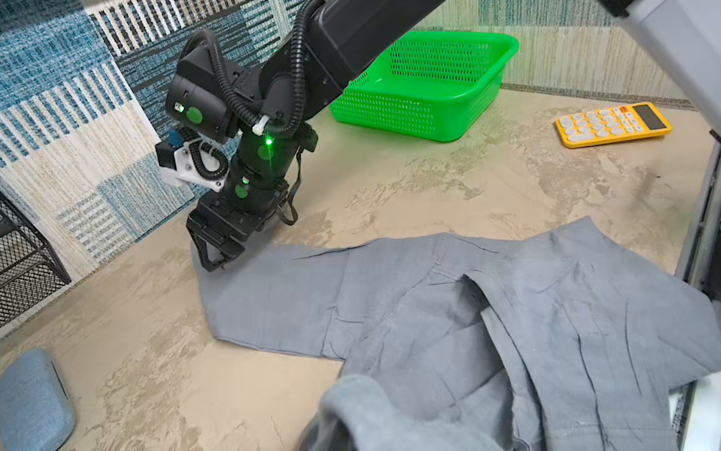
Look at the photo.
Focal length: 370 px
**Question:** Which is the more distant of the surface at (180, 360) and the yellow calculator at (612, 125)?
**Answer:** The yellow calculator at (612, 125).

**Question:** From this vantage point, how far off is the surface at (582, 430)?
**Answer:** Around 0.298 m.

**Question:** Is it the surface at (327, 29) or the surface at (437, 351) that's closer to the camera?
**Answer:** The surface at (327, 29).

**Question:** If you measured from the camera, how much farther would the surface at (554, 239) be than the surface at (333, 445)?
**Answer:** Around 0.357 m.

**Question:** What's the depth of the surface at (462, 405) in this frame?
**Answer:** Around 0.340 m.

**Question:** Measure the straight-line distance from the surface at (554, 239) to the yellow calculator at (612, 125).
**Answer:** Around 0.279 m.

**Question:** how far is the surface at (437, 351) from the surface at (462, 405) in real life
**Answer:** Around 0.055 m.

